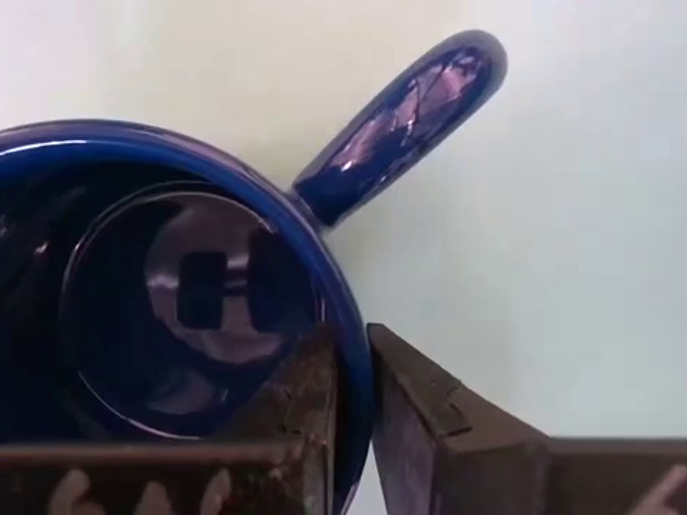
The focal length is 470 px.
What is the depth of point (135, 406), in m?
0.140
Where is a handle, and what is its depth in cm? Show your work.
Pixel: (428, 100)
Edge pixels: (377, 96), (425, 152)
Size in the image = sqrt((425 - 377)^2 + (152 - 96)^2) = 74 px
Physical size: about 1.4 cm
Distance = focal length * physical size / size in the image = 470 * 1.4 / 74 = 8.9 cm
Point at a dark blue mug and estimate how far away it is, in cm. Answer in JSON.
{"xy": [95, 278], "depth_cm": 13.7}
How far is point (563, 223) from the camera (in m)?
0.164
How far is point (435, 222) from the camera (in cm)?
16.4
